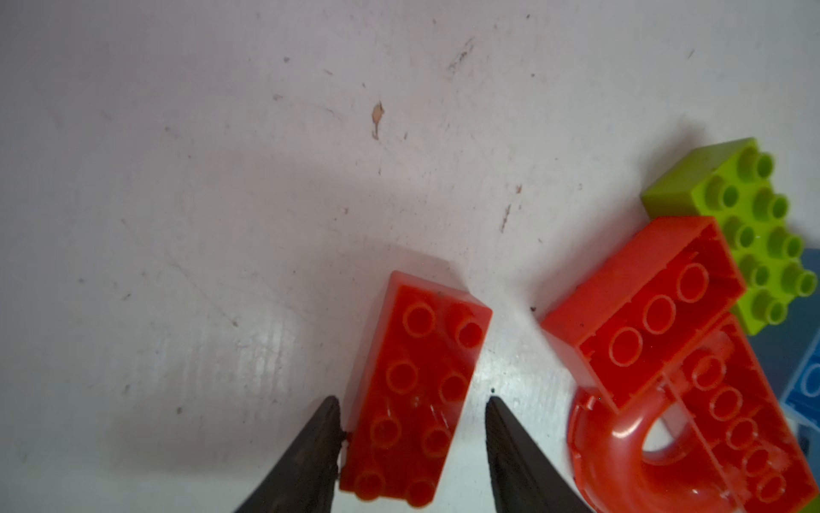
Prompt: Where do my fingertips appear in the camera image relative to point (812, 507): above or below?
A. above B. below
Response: A. above

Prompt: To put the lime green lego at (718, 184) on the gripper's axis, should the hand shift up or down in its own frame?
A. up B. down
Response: A. up

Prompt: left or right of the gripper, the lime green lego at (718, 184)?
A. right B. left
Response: A. right

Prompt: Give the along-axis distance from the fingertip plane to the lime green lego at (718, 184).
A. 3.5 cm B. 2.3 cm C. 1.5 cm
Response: A. 3.5 cm

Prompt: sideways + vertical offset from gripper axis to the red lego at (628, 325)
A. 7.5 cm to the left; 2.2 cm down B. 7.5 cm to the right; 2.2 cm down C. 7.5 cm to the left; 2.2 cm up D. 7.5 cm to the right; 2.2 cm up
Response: D. 7.5 cm to the right; 2.2 cm up

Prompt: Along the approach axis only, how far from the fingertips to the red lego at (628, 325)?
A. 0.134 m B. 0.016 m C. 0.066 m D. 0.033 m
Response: B. 0.016 m

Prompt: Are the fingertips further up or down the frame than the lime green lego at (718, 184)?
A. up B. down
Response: B. down

